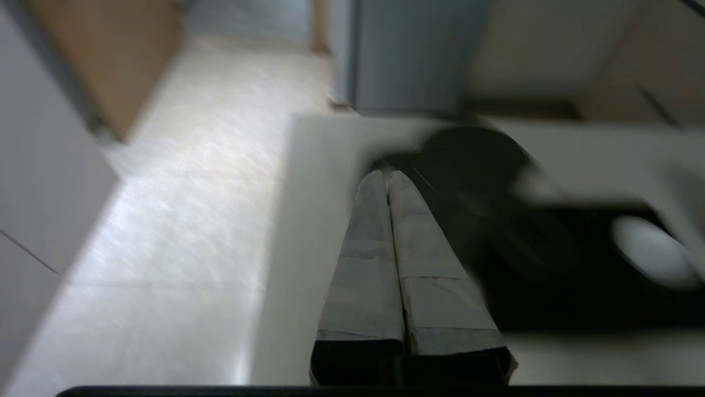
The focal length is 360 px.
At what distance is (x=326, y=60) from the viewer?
2.49m

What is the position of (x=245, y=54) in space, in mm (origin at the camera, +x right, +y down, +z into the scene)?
(-752, -1047, 2533)

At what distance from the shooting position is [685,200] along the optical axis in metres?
0.68

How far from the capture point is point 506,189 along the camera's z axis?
37.6 cm

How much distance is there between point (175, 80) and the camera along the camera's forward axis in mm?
2293

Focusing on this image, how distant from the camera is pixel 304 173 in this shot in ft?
2.24

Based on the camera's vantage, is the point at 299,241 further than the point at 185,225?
No

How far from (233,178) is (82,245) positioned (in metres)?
0.68

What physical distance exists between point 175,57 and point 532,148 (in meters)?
2.50

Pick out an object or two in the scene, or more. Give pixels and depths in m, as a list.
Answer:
- saucer (652, 250): 0.583 m
- kettle (473, 165): 0.391 m

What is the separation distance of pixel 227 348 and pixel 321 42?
6.744 feet

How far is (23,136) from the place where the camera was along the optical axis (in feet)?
3.99

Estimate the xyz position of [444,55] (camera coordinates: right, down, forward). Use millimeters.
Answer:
(455, -728, 1773)

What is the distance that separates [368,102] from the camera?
2.06m

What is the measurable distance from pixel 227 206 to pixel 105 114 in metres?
0.77

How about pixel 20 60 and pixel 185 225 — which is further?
pixel 185 225

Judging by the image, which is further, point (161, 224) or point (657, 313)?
point (161, 224)

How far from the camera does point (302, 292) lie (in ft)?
1.76
